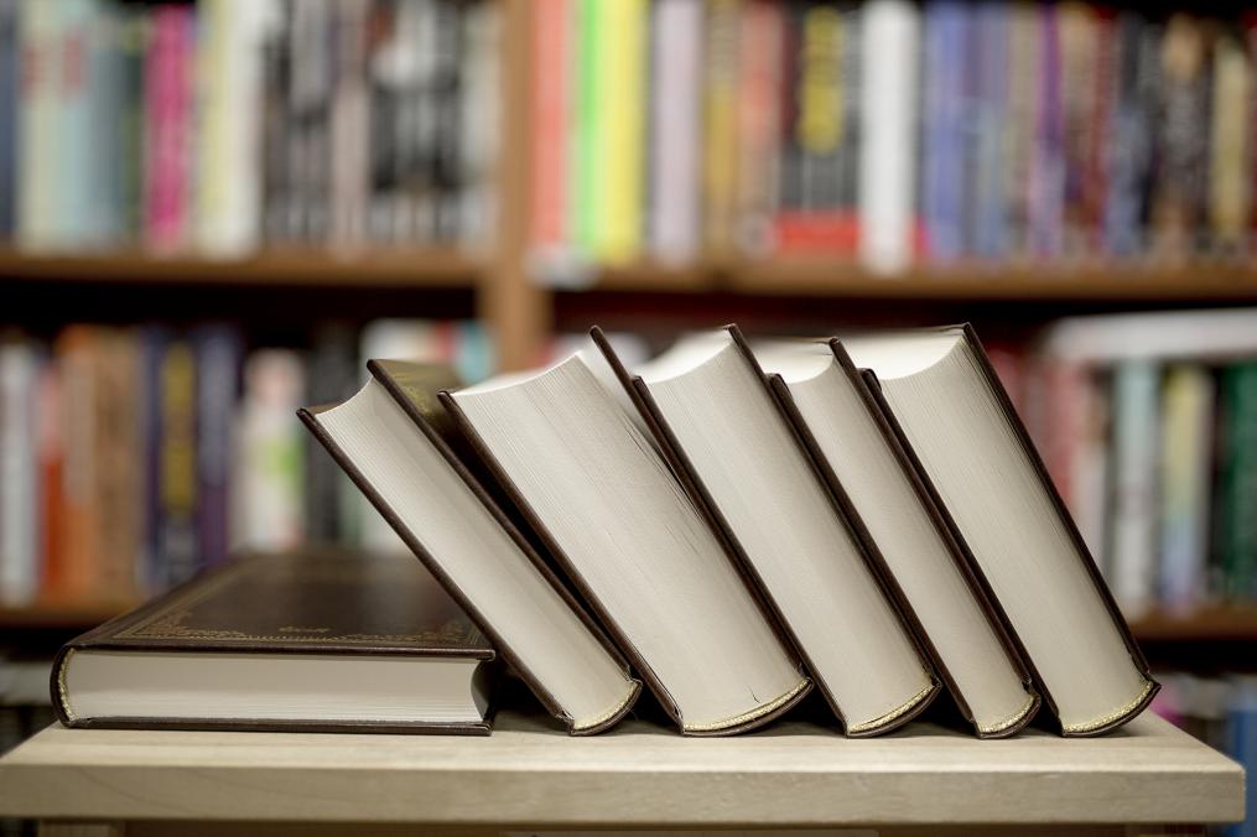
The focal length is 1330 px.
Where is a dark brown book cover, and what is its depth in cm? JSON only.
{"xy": [289, 624], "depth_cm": 52.2}
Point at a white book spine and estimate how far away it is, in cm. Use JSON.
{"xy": [1136, 484], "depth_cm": 96.5}
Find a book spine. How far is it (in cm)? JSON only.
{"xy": [78, 462], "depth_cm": 96.9}
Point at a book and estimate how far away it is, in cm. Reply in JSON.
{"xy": [285, 654], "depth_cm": 49.2}
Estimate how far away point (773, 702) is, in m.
0.502
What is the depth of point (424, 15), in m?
0.964
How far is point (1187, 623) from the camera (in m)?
0.957
